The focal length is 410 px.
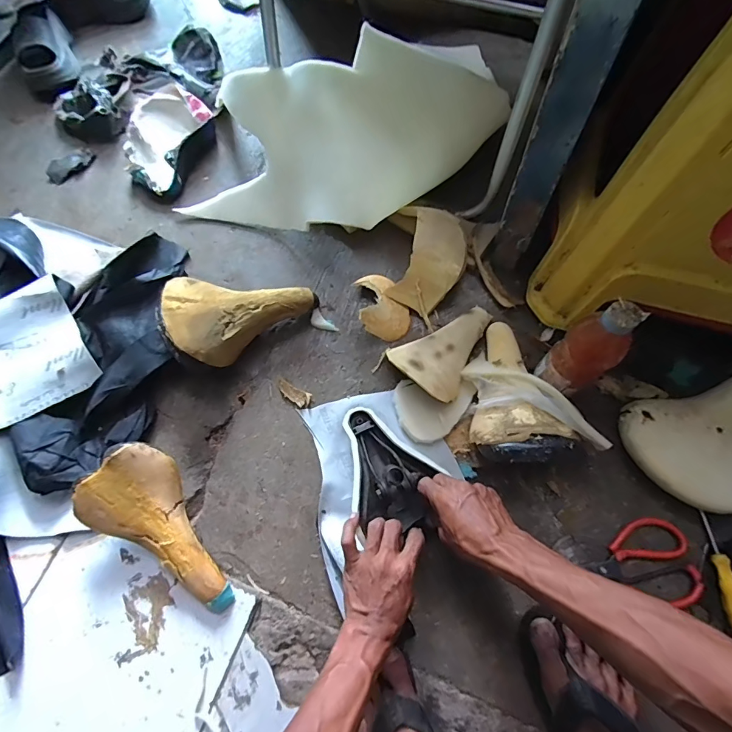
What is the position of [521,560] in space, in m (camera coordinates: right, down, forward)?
(0.161, 0.201, 0.425)

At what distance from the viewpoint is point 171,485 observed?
1.853 feet

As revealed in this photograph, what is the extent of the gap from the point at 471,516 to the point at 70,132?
1.055 m

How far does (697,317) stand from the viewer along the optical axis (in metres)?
0.541

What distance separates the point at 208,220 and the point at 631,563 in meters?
0.882

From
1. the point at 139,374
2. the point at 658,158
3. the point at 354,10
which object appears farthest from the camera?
the point at 354,10

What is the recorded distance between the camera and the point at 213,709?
51.5cm

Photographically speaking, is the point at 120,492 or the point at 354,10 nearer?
the point at 120,492

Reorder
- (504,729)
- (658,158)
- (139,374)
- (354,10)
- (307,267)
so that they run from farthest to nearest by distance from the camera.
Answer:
(354,10) > (307,267) > (139,374) > (504,729) > (658,158)

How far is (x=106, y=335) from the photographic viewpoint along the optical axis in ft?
2.154

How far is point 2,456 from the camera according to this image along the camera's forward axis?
589 mm

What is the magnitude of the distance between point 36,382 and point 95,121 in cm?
58.1

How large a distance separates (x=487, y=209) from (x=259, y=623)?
2.349ft

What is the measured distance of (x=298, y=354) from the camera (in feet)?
2.246

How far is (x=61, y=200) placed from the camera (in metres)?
0.812

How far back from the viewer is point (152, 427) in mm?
654

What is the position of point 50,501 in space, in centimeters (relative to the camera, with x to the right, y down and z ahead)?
(-46.5, 19.9, 60.6)

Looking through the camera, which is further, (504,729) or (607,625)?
(504,729)

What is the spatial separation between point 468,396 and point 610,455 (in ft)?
0.715

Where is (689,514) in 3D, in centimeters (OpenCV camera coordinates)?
(44.5, 20.4, 56.5)

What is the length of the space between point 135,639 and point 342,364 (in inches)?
18.64

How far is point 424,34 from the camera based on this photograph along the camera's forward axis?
0.923 meters

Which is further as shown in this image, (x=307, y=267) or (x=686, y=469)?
(x=307, y=267)
